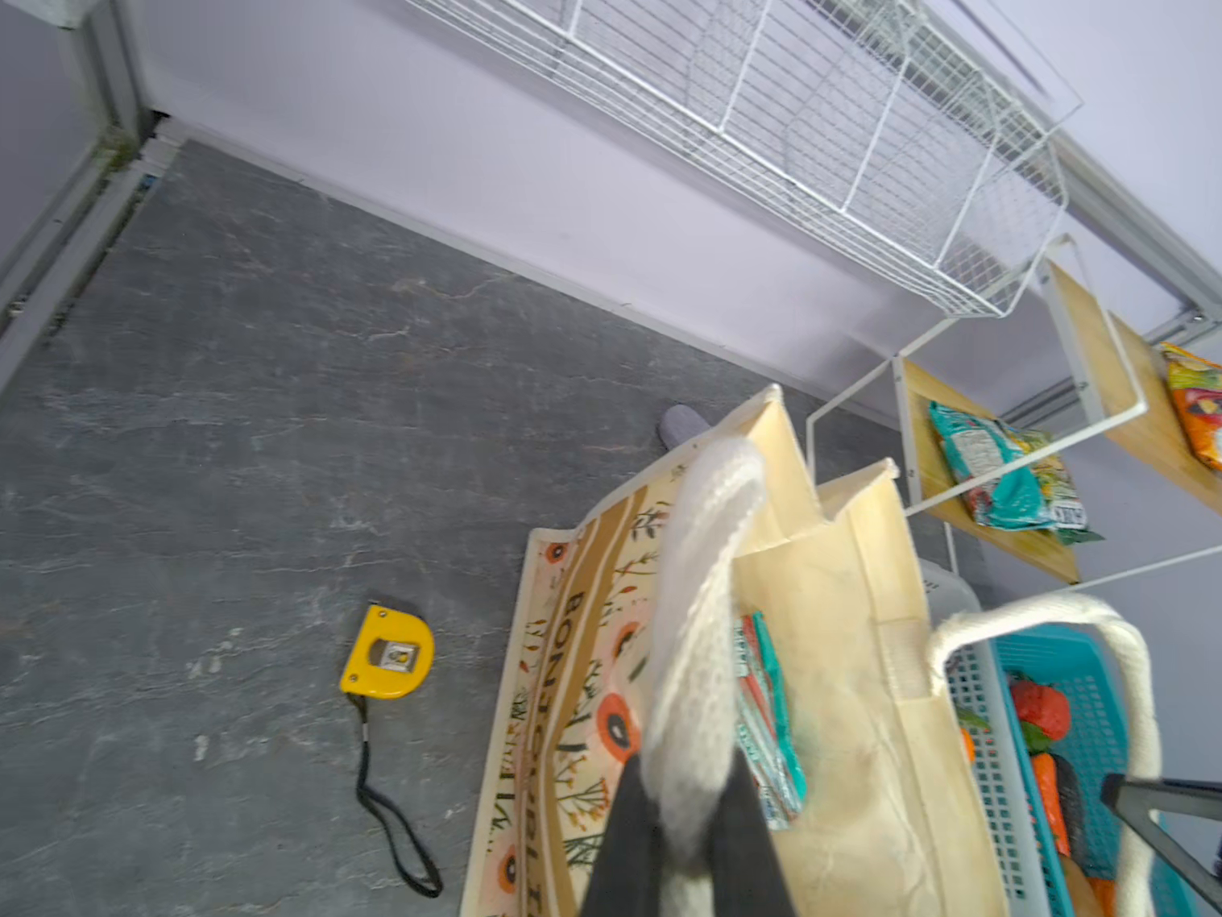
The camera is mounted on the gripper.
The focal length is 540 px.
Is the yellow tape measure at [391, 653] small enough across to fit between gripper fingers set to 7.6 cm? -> Yes
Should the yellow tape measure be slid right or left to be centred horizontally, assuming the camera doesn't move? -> Right
